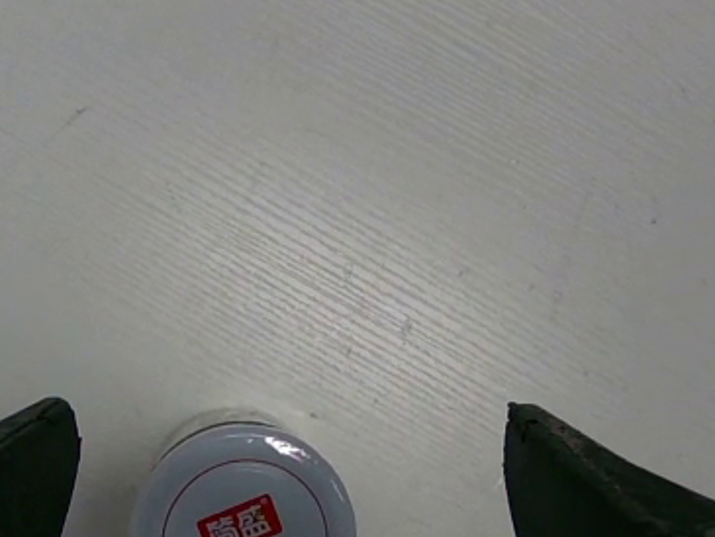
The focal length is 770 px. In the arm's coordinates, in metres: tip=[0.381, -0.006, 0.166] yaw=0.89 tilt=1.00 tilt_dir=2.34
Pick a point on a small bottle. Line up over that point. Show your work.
Small bottle: at (243, 520)
Spot straight below the gripper: (252, 417)
Offset right in the image ≈ -0.002 m
Offset up in the image ≈ -0.028 m
Image right, in the arm's axes = (cos(yaw), sin(yaw)) = (cos(0.89), sin(0.89)) = (0.629, 0.777)
Image up, in the arm's axes = (-sin(yaw), cos(yaw)) = (-0.777, 0.629)
Move = offset right · image right + offset up · image up = -0.002 · (0.629, 0.777) + (-0.028) · (-0.777, 0.629) = (0.020, -0.019) m
New position = tip + move = (0.381, -0.006) + (0.020, -0.019) = (0.401, -0.025) m
Length of the move = √(0.020² + (-0.019)²) = 0.028 m
Already lined up (within 0.02 m)? 0.028 ≥ 0.02, so no
